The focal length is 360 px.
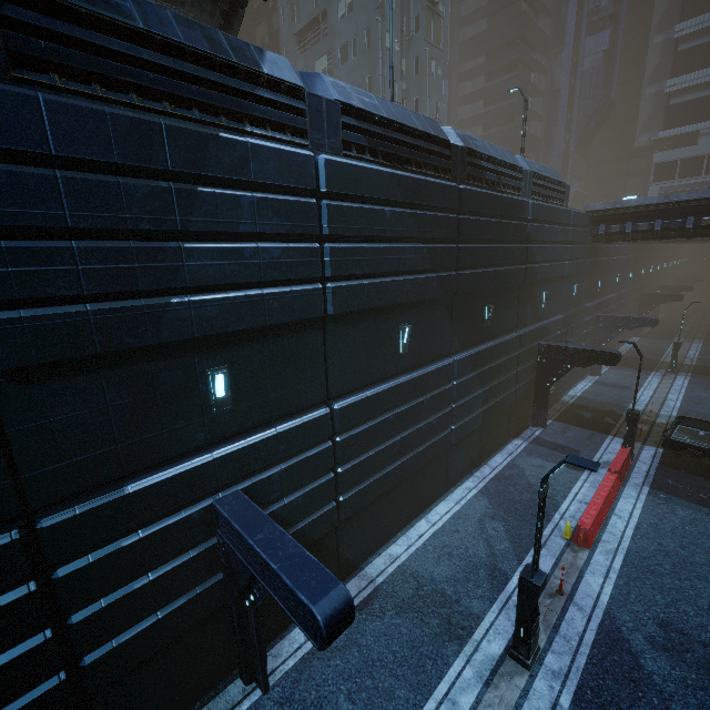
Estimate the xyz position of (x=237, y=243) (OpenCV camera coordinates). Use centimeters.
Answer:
(-228, -217, 691)

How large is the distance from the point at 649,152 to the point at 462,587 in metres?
72.7

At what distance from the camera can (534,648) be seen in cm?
851

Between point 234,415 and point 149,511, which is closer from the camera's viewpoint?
point 149,511

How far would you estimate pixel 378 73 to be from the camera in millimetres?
26797

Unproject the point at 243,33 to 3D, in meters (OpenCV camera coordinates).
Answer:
(-11.06, -31.86, 35.22)

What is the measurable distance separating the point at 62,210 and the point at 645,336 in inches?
2026

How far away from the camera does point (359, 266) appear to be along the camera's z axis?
918cm

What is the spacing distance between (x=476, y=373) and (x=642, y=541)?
779cm

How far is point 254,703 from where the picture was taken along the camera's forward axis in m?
8.04

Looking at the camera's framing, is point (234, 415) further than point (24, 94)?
Yes

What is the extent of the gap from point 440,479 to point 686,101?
63104 mm

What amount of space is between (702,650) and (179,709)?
12439 millimetres

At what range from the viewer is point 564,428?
2005 cm

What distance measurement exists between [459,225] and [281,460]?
956 centimetres

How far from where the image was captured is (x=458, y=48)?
47.8 m

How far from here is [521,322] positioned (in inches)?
699

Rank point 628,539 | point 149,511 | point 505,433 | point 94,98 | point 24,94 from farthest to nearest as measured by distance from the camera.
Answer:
point 505,433, point 628,539, point 149,511, point 94,98, point 24,94

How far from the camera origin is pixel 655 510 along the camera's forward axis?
13453 mm

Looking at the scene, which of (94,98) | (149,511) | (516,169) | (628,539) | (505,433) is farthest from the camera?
(505,433)

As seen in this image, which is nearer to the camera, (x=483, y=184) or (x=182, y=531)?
(x=182, y=531)

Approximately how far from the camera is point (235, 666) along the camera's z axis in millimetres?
8648

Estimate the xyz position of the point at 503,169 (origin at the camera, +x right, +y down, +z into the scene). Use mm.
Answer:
(6088, -7639, 14594)
